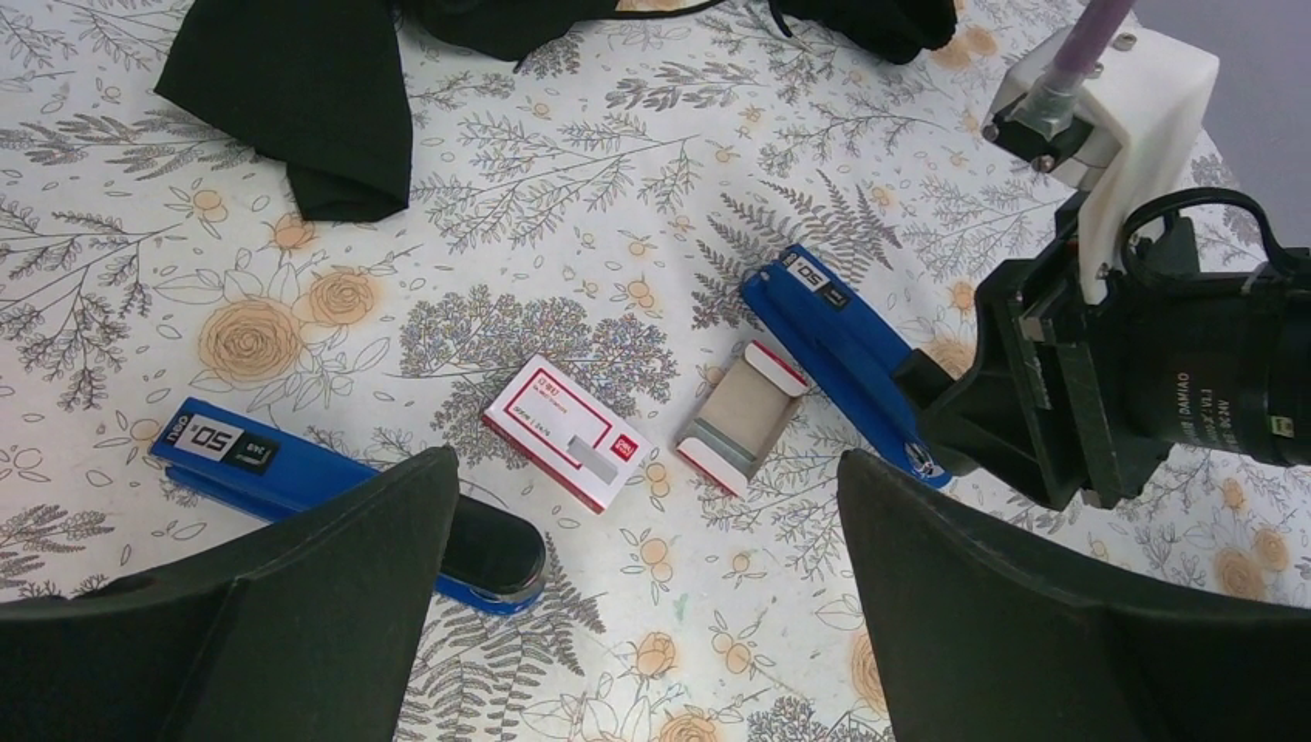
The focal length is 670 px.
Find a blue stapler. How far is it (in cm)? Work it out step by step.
Location: (826, 325)
Edges: (830, 396), (898, 336)
Span in pixels = sqrt((898 - 830)^2 + (396 - 336)^2) = 91 px
Actual span: about 4.6 cm
Depth = focal length * actual span / span in pixels = 670 * 4.6 / 91 = 33.9 cm
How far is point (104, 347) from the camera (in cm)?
26.4
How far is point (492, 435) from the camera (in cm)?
29.8
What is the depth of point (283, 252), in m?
0.30
